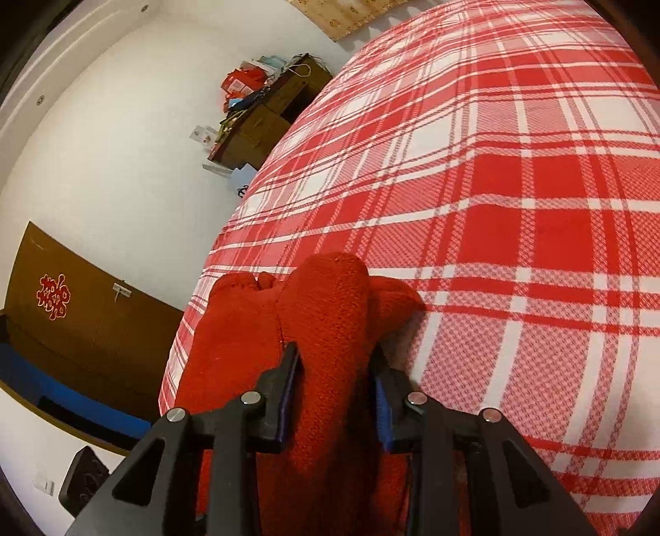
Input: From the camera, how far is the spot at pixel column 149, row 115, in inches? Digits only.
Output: 52.8
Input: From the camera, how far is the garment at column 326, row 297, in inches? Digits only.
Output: 4.2
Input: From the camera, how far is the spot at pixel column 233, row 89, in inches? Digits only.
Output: 64.8
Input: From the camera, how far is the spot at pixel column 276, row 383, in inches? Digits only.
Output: 3.2
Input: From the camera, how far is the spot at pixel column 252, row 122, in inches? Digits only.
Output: 56.3
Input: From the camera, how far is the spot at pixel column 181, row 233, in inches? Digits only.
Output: 67.9
